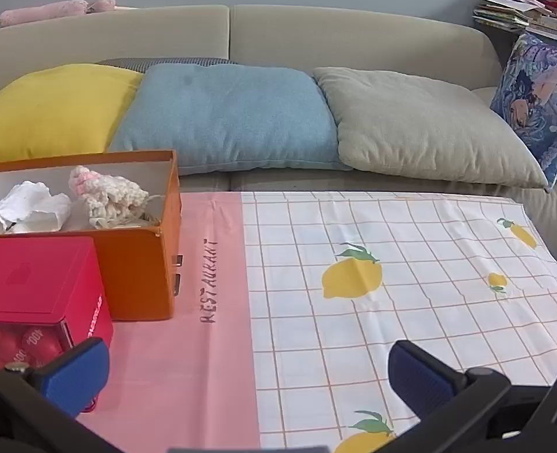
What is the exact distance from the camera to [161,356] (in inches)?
15.93

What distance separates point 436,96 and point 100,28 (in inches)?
41.57

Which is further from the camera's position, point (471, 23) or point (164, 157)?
point (471, 23)

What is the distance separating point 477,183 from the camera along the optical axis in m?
0.776

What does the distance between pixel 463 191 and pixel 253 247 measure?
45.1 centimetres

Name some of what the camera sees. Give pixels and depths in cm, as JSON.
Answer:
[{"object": "open orange box", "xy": [140, 271], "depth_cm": 40.8}, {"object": "table", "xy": [431, 288], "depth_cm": 51.5}, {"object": "white crumpled cloth", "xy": [24, 208], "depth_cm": 43.5}, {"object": "red lid", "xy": [24, 281], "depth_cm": 31.2}]

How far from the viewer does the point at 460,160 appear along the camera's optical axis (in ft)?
2.406

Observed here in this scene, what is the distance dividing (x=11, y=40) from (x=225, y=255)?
4.153 ft

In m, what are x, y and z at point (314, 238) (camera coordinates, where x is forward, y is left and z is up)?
(0.598, -0.049, -0.017)

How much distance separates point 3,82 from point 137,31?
495mm

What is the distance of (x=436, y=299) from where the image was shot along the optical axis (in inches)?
19.53

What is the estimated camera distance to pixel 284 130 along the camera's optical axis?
29.08 inches

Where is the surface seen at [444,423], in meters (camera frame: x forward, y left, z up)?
(0.066, -0.029, -0.034)

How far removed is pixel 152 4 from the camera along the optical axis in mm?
1344

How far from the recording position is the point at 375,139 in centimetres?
72.7

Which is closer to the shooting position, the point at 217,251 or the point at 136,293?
the point at 136,293

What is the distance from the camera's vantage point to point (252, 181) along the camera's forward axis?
0.769 m

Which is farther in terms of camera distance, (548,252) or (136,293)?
(548,252)
